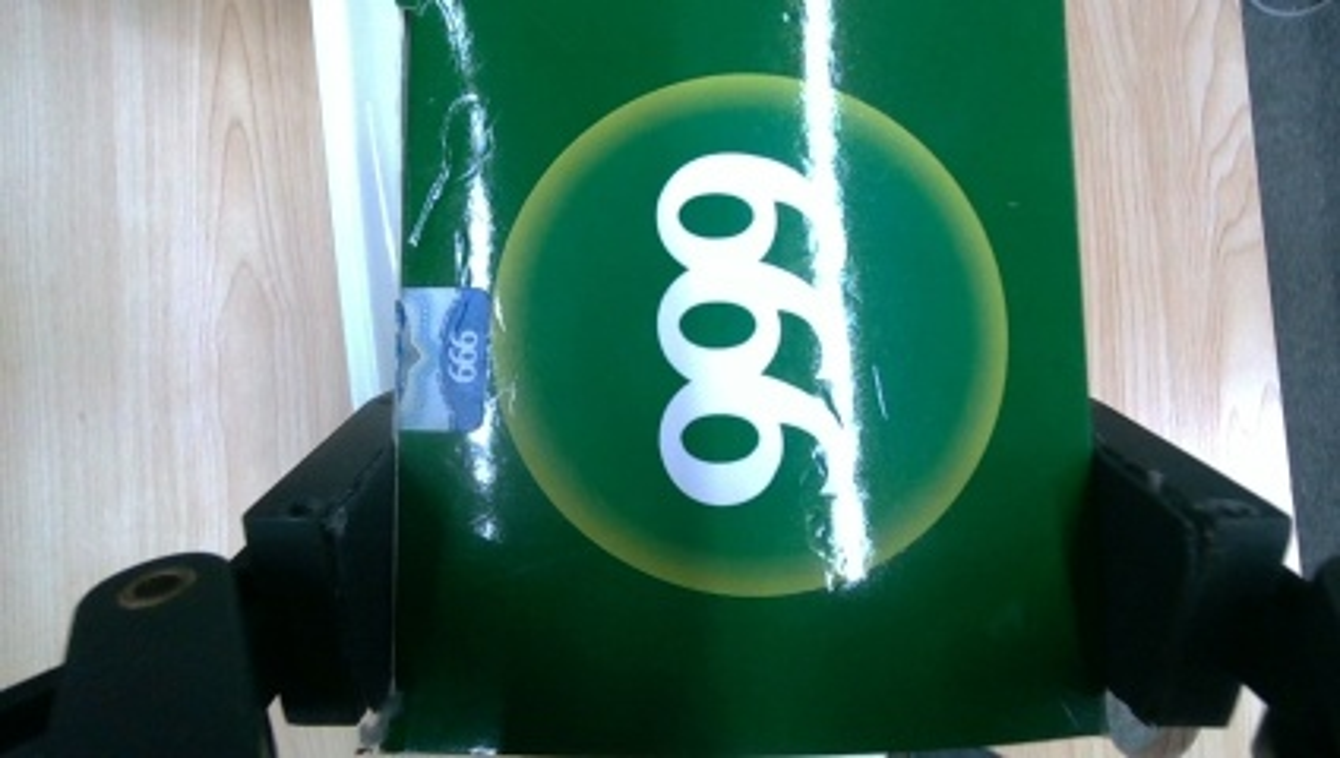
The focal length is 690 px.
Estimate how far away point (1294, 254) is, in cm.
105.3
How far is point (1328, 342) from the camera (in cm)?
105.6
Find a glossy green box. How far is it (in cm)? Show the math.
Location: (747, 396)
Opposite edges: (402, 377), (1082, 377)
Size in the image = 1082 − 402 = 680 px
Physical size ≈ 7.6 cm
Depth = focal length × physical size / size in the image = 690 × 7.6 / 680 = 7.7 cm
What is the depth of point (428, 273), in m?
0.07
